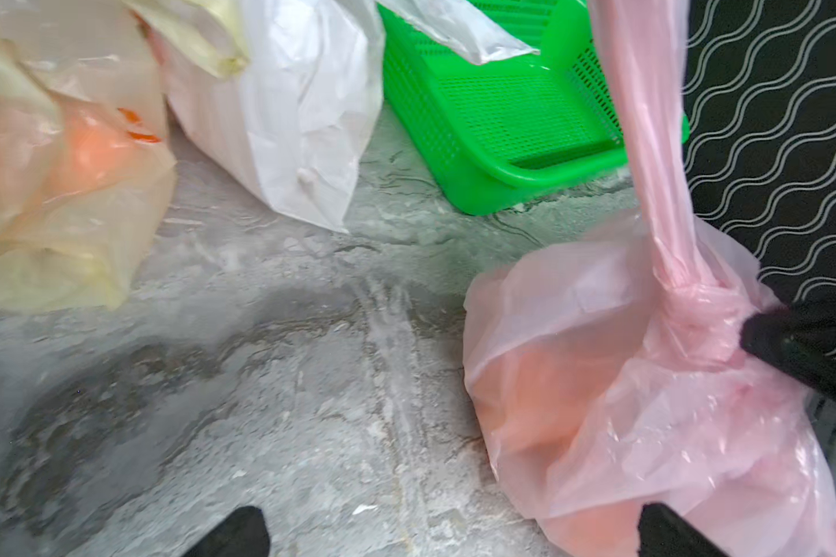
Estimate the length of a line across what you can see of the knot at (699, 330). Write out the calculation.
Physical size ≈ 3.9 cm
Edge pixels: (688, 368), (713, 284)
Size in the image = √((713 - 688)² + (368 - 284)²) = 88 px
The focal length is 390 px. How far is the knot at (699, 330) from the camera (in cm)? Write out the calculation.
Distance from the camera = focal length × physical size / size in the image = 390 × 3.9 / 88 = 17.3 cm
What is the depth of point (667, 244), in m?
0.163
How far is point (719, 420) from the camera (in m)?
0.190
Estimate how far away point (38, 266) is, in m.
0.210
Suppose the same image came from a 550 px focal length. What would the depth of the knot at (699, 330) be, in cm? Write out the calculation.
Distance from the camera = focal length × physical size / size in the image = 550 × 3.9 / 88 = 24.4 cm
